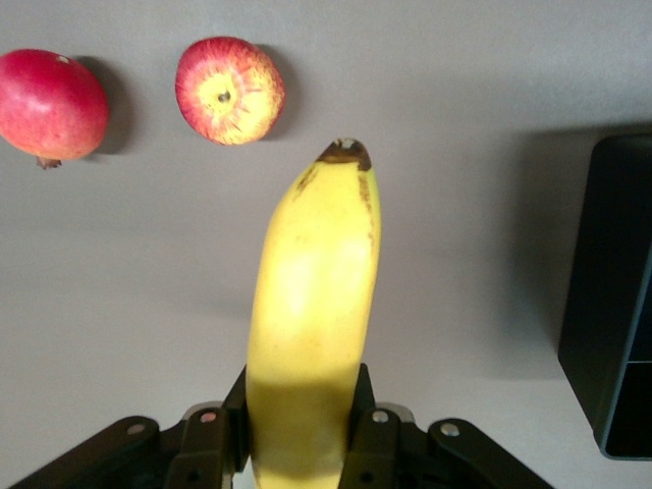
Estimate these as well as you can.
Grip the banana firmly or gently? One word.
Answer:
Gently
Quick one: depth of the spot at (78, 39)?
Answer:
317 mm.
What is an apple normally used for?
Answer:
Eating
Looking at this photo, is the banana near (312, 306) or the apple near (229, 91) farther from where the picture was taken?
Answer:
The apple.
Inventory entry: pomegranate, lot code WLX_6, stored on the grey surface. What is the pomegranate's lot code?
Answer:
The pomegranate's lot code is WLX_6.
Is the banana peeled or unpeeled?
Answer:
Unpeeled
